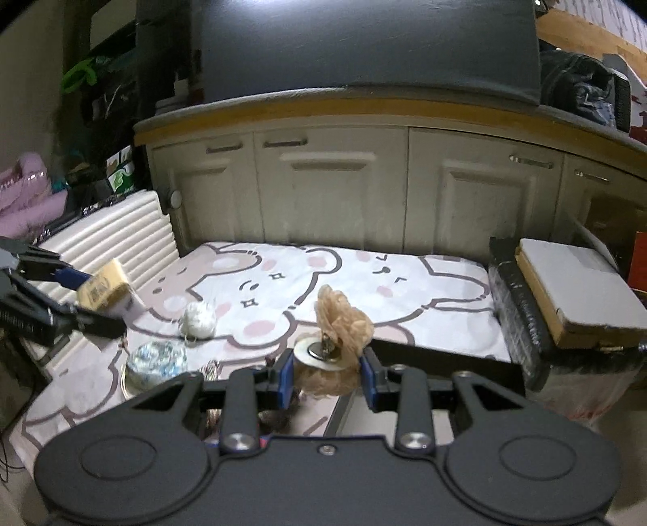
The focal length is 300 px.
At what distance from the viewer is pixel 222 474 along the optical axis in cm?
4.5

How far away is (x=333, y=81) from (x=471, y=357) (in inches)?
21.09

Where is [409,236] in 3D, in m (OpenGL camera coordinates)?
(0.179, 0.099, -0.661)

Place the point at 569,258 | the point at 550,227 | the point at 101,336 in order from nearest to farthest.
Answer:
the point at 101,336
the point at 569,258
the point at 550,227

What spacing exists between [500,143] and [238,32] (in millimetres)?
609

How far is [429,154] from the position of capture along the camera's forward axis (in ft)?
1.823

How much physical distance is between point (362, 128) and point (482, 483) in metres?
0.631

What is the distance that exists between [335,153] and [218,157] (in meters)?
0.303

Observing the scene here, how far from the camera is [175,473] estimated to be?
0.135 ft

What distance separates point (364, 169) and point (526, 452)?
63.1cm

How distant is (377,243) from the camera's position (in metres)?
0.693

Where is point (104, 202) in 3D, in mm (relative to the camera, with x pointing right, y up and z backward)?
(-558, 189, -567)

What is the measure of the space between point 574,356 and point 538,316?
85 mm

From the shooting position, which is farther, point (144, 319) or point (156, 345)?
point (144, 319)

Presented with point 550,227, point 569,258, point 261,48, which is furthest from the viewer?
point 550,227

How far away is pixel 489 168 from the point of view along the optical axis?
1.737 ft

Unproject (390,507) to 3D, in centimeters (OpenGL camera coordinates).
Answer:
(1.0, -3.7, -3.8)

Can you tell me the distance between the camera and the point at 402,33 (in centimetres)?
40.8

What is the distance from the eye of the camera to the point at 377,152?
0.585 m

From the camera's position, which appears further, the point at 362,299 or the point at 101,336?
the point at 362,299

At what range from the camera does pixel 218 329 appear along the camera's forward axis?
47.0 centimetres

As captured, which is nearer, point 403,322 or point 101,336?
point 101,336

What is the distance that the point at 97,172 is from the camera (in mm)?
646
